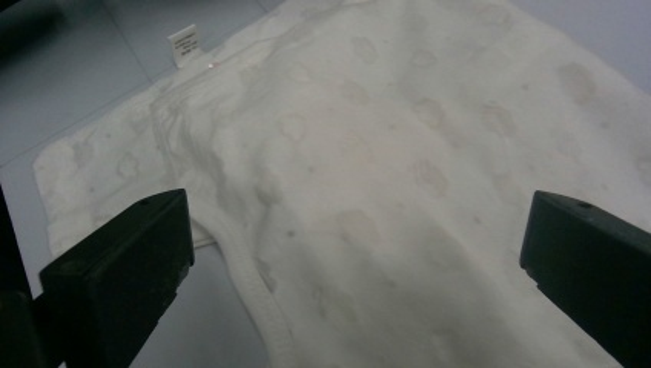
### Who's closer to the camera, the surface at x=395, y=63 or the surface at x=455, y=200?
the surface at x=455, y=200

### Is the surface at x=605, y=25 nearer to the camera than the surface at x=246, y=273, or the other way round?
the surface at x=246, y=273

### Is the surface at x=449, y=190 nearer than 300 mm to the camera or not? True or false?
true

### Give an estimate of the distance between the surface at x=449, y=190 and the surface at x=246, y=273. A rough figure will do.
approx. 105 mm

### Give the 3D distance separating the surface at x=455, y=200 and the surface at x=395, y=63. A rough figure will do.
approx. 89 mm

